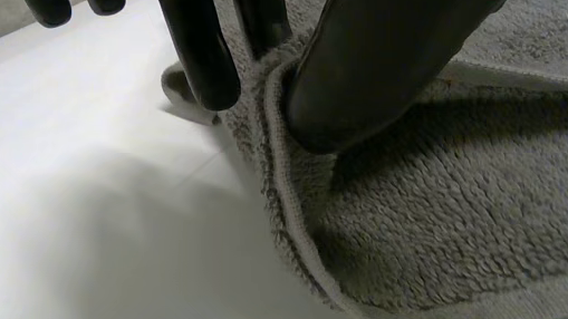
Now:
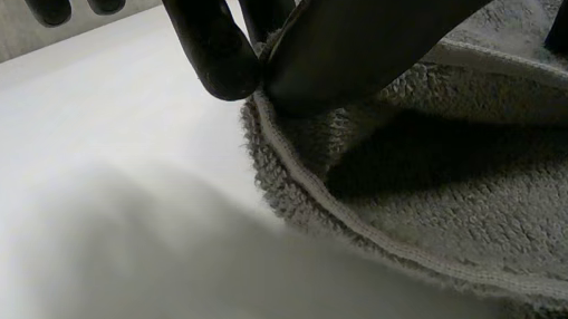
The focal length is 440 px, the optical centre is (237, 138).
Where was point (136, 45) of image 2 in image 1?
[57, 44]
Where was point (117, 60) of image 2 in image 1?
[37, 62]
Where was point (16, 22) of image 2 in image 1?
out of view
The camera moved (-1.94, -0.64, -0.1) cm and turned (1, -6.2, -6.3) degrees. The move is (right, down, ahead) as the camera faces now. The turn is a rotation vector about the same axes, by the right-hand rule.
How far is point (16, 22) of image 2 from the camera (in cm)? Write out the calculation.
In image 1: out of view, so can't triangulate
Depth ~ 60.6 cm
